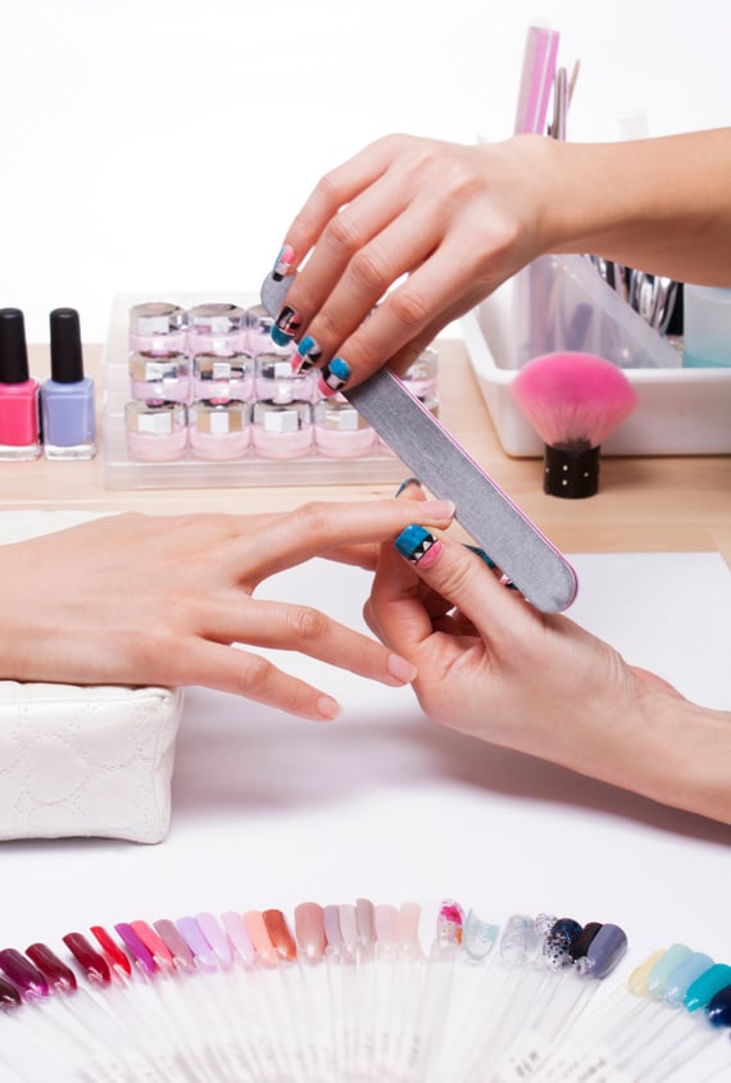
| the nail file at column 457, row 479 estimated length | 0.2 m |
| spatial distance the pink kabuki brush at column 572, row 415 to the black bottle cap at column 66, row 346 | 0.3 m |
| depth to the pink kabuki brush at column 572, row 415 | 1.3 m |
| greater longest dimension the nail polish bottle at column 67, row 394 vs the black bottle cap at column 66, row 346 | the nail polish bottle |
